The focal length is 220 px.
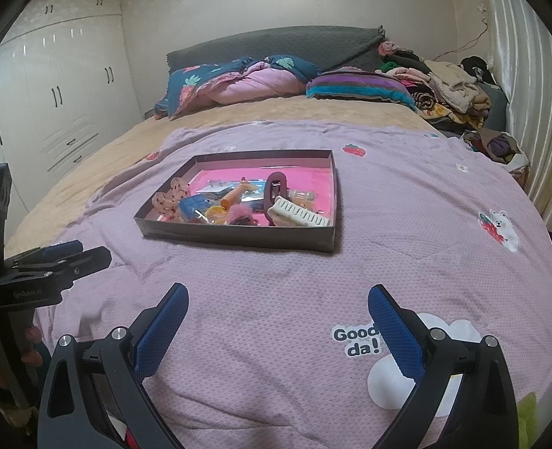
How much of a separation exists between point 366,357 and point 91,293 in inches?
14.51

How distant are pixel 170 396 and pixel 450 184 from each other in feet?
1.758

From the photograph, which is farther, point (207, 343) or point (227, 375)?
point (207, 343)

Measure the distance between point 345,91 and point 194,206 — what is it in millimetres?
1107

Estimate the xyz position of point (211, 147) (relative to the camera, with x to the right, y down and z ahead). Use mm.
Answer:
(-177, -211, 572)

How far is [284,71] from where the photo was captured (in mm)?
1132

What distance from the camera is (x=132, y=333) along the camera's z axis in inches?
2.58

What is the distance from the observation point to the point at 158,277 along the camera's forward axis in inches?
10.11

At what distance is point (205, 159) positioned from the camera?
47.3 centimetres

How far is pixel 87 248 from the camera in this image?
31.6 centimetres

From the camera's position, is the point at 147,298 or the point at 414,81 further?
the point at 414,81

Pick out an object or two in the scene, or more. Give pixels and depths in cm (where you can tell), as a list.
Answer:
- folded quilt [240,80]: 116.9 cm
- tan sheet [134,138]: 103.5 cm
- curtain [527,95]
- white wardrobe [55,95]
- striped blanket [356,85]: 98.7 cm
- orange spiral tie [232,196]

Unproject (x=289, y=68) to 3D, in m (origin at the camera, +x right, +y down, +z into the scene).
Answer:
(0.080, -0.948, 1.114)

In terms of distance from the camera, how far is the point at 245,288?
0.237 metres

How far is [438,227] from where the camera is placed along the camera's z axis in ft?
0.872

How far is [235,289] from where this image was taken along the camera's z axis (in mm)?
238

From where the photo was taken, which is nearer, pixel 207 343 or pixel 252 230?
pixel 207 343

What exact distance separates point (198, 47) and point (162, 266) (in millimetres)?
2410
